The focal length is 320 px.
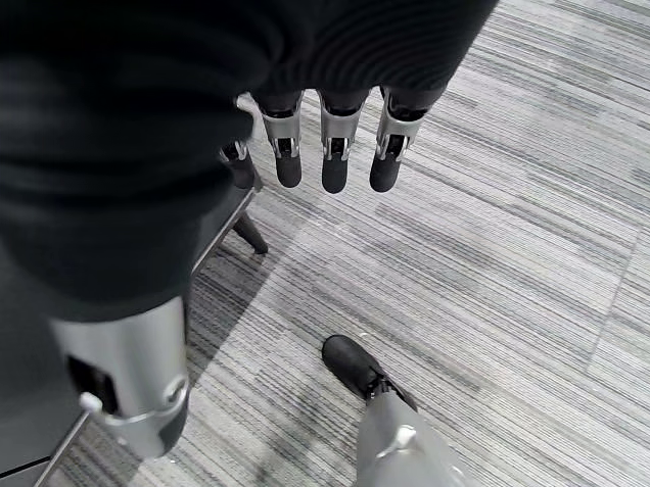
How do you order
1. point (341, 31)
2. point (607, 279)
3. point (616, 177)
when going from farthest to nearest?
point (616, 177)
point (607, 279)
point (341, 31)

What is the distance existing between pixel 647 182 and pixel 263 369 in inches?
31.56

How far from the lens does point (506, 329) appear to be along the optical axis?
1.842 feet

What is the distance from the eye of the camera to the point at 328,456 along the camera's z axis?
0.512 metres

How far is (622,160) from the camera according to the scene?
659mm

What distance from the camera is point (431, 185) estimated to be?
66.6 cm

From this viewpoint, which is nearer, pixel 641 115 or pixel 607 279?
pixel 607 279

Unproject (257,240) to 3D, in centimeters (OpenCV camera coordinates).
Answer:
(-12.4, -0.5, 58.1)

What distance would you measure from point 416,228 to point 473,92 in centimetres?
34.6

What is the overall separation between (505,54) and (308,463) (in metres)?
0.925

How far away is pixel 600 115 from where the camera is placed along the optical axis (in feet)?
2.285

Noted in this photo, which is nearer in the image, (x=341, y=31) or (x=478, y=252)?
(x=341, y=31)

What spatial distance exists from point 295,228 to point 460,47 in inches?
23.00

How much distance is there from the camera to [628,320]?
55.8 cm

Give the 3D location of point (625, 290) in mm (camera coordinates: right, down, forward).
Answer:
(517, 82, 575)

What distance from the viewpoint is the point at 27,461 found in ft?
0.931

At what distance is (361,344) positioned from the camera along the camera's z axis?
0.565 m

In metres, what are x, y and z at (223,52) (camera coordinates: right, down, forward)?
(-0.016, -0.029, 0.051)

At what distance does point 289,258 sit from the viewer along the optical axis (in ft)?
2.070

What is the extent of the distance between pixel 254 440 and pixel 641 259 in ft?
2.437

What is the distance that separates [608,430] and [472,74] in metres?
0.719

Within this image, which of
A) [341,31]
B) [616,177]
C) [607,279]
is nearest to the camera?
[341,31]
